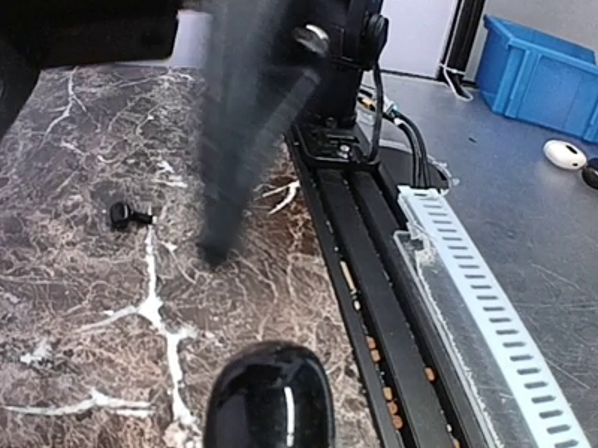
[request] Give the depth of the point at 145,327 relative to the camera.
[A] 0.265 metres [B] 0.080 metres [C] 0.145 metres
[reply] A
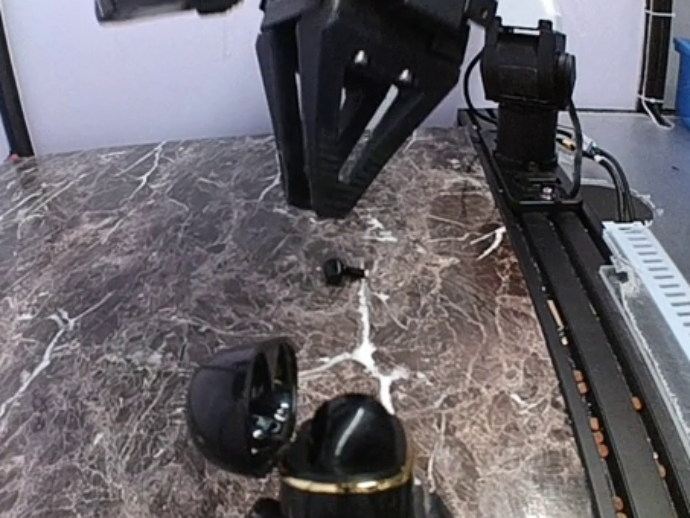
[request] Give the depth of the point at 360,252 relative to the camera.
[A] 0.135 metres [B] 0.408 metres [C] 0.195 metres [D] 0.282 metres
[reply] B
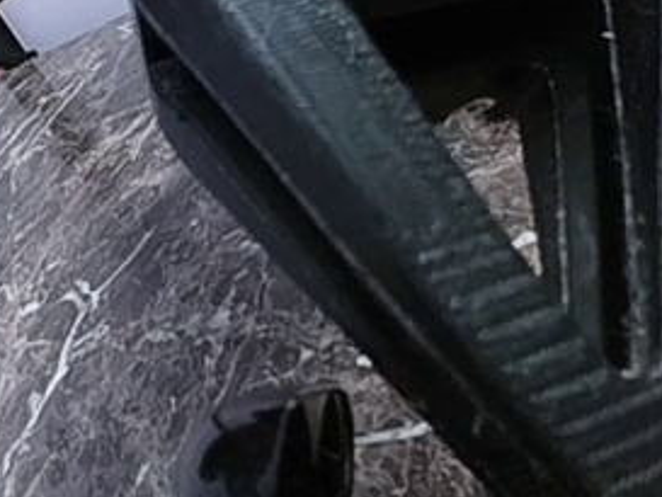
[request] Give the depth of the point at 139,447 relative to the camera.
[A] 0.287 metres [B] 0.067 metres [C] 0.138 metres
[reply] A
